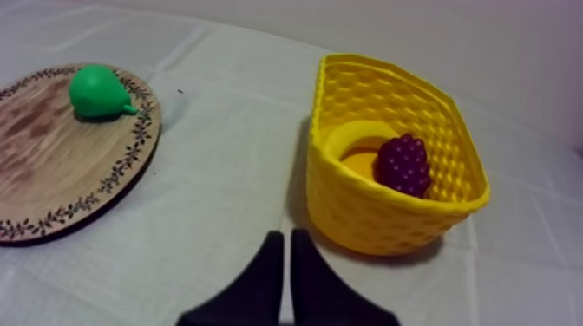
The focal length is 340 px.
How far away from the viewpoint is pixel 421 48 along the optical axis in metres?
0.581

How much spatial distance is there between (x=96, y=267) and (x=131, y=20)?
0.501 metres

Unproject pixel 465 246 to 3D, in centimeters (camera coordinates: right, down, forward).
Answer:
(19.3, 9.7, 35.5)

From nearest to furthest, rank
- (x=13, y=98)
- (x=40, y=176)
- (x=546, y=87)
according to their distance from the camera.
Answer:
(x=40, y=176) < (x=13, y=98) < (x=546, y=87)

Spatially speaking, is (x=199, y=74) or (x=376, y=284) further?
(x=199, y=74)

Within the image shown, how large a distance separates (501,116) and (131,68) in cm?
69.4

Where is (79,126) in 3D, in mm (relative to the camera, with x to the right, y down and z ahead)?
(-266, -46, 340)

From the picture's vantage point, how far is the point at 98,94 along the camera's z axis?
0.329 metres

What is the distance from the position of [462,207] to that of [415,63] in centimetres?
42.7

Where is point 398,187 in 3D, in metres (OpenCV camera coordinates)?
(0.103, 0.025, 0.346)

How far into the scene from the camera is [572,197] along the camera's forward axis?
0.499 m

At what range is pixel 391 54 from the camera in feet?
1.958

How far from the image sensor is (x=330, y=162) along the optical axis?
246 millimetres

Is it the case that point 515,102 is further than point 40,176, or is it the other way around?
point 515,102

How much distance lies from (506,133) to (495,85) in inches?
4.05

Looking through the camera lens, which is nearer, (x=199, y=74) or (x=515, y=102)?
(x=199, y=74)

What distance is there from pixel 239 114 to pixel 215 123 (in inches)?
1.49

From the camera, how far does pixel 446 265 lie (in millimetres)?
330

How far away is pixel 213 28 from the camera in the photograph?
1.895 feet

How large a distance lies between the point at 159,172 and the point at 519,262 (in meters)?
0.445

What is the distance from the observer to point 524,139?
588 mm

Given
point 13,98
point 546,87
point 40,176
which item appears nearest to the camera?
point 40,176

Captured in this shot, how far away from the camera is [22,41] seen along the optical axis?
435 mm
